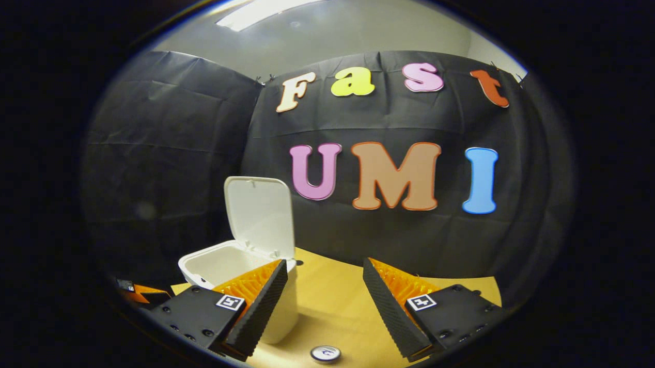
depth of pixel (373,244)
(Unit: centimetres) It's roughly 65.5 centimetres from the lens.
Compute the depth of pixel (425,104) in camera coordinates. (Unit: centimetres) I'd estimate 56.0 centimetres.
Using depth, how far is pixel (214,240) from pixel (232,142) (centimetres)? That's roughly 78.8 centimetres.
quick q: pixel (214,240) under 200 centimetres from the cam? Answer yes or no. yes
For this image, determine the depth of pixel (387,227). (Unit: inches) About 24.7 inches from the camera.
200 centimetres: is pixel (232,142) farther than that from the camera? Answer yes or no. no
